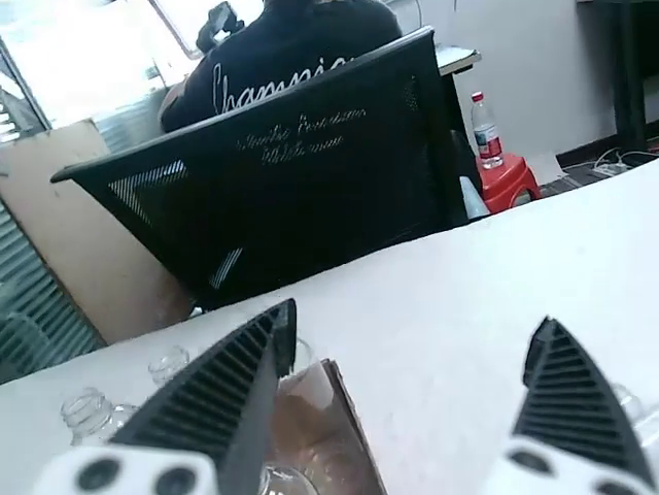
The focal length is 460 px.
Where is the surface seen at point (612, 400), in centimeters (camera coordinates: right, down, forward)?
(5.3, 3.0, 9.0)

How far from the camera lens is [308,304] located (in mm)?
498

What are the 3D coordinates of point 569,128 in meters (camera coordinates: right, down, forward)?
(1.061, -0.548, 2.137)

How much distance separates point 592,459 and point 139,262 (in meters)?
1.701

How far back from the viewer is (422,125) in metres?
0.587

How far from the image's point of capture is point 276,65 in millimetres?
853

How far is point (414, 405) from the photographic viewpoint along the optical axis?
32.0 cm

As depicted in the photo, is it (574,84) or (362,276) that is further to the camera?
(574,84)

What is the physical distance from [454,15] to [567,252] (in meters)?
1.831

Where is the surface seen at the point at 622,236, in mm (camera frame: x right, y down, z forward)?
(244, -10, 401)

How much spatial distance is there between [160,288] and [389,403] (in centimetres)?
151.7

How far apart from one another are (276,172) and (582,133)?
2002 millimetres

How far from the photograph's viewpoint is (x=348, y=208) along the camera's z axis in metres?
0.667

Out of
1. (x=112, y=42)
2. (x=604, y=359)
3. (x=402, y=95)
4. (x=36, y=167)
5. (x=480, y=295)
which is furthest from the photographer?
(x=112, y=42)

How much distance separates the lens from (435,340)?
14.58 inches

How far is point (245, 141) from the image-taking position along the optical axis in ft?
1.853

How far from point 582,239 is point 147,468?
426 millimetres

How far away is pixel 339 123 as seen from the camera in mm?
563

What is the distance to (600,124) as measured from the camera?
84.05 inches

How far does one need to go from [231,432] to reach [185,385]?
1.5cm

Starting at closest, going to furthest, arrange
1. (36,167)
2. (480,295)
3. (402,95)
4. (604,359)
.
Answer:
1. (604,359)
2. (480,295)
3. (402,95)
4. (36,167)

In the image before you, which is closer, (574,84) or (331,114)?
(331,114)

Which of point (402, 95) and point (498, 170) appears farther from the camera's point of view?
point (498, 170)
